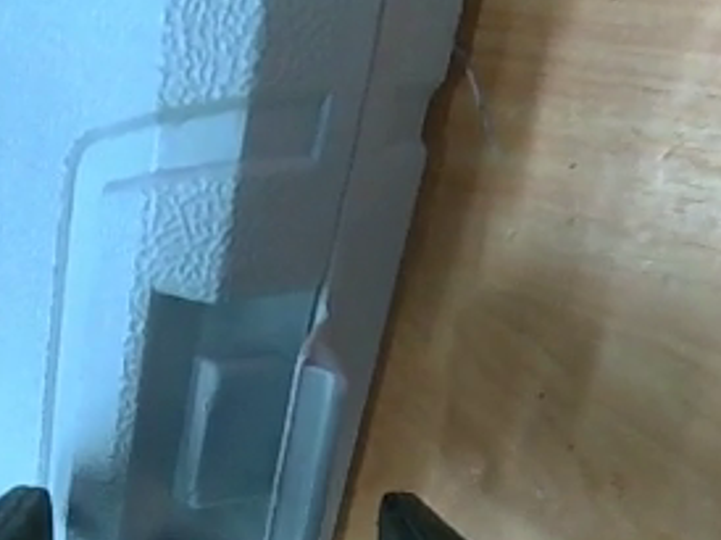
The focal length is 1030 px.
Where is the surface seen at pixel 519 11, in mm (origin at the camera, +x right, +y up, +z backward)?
(20, 33, -141)

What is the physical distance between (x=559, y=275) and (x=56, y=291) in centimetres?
6.8

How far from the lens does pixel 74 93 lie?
0.127 metres

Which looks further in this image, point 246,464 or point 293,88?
point 246,464

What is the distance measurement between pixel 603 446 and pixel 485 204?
37 mm

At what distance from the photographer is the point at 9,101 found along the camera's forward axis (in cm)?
13.7

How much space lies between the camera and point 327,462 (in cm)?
14.9

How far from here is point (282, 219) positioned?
0.128 m

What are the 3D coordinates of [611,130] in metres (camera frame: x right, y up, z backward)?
(0.031, 0.017, -0.135)

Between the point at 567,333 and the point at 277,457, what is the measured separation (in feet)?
0.145

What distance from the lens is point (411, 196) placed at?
5.75 inches

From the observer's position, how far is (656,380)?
13.5cm

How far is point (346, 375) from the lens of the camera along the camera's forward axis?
0.484ft

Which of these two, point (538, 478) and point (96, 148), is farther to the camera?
point (538, 478)

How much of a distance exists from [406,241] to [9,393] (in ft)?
0.211

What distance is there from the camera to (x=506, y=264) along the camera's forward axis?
0.148 meters

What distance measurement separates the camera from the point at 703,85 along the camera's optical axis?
127mm

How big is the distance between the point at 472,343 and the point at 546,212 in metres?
0.023

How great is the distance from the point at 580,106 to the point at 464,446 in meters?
0.053

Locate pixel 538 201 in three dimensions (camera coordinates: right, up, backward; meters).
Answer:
(0.024, 0.009, -0.143)
